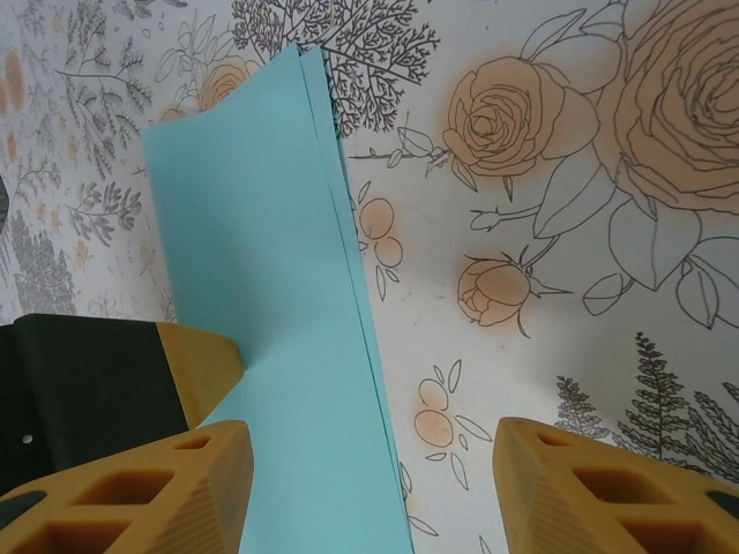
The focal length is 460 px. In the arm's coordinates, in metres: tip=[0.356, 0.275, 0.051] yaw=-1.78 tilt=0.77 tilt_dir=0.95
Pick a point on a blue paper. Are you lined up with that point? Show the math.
Blue paper: at (255, 245)
Spot straight below the gripper: (462, 388)
Gap right in the image: about -0.082 m
Gap up in the image: about 0.033 m
Image right, in the arm's axes = (cos(yaw), sin(yaw)) = (cos(-1.78), sin(-1.78)) = (-0.208, -0.978)
Image up, in the arm's axes = (-sin(yaw), cos(yaw)) = (0.978, -0.208)
Move = gap right * image right + gap up * image up = -0.082 * (-0.208, -0.978) + 0.033 * (0.978, -0.208) = (0.049, 0.073) m
Target = tip + move = (0.356, 0.275) + (0.049, 0.073) = (0.405, 0.348) m
Length of the move = sqrt(0.049^2 + 0.073^2) = 0.088 m
Lined up (within 0.02 m)? 0.088 >= 0.02, so no
